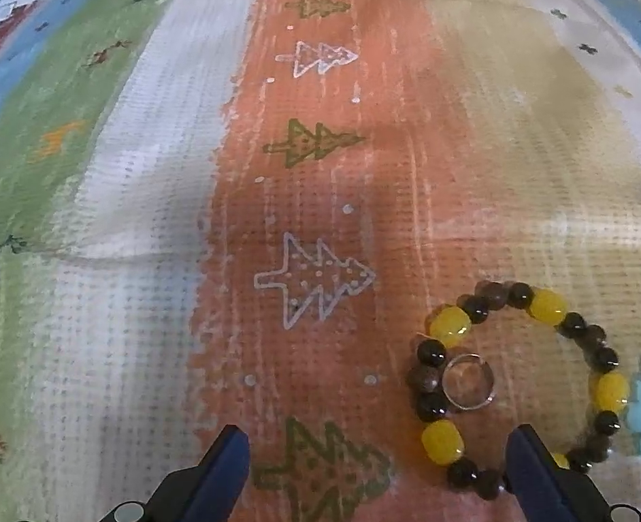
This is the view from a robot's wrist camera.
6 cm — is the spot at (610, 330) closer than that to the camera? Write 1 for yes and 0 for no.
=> 0
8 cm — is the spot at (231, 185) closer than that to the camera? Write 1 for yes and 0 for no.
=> 0
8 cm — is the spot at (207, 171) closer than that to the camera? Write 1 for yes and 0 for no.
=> 0
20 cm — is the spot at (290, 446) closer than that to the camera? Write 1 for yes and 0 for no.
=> 1
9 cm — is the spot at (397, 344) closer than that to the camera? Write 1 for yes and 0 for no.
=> 0
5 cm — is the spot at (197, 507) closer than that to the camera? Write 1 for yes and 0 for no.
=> 0
